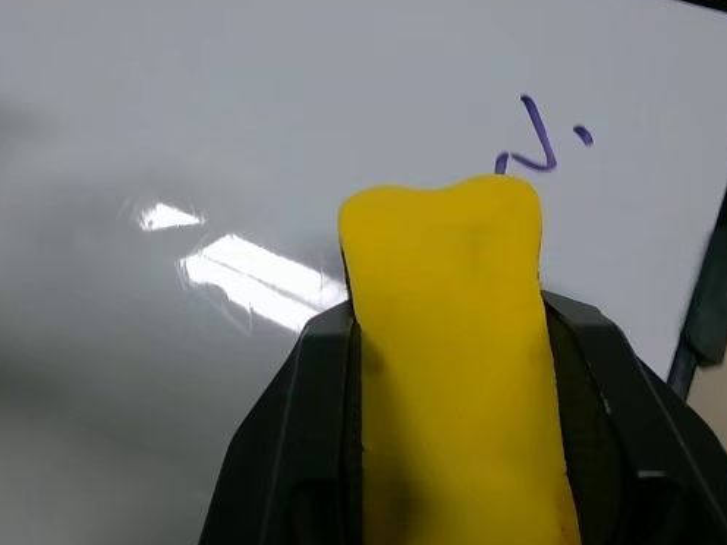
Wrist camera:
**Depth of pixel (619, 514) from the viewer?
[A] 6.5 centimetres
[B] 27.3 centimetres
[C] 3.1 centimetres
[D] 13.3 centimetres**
[A]

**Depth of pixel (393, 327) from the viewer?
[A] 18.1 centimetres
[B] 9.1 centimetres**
[B]

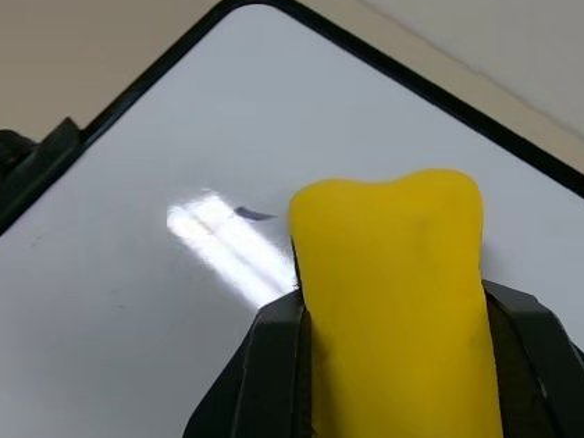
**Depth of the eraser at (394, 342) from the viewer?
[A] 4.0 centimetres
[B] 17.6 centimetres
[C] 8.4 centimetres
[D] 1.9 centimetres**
[C]

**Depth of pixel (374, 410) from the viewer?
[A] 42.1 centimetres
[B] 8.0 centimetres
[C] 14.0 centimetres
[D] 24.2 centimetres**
[B]

